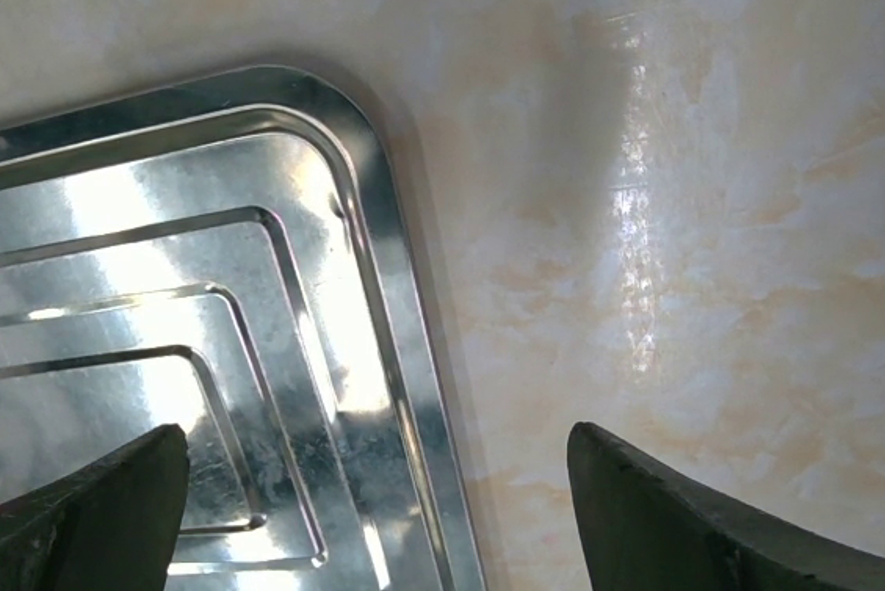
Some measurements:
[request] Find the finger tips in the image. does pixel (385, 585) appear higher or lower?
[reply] In the image, pixel (385, 585) appears lower than the finger tips.
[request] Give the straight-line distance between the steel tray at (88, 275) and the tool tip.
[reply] About 145 millimetres straight-line.
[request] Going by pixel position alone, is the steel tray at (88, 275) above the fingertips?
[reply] Yes.
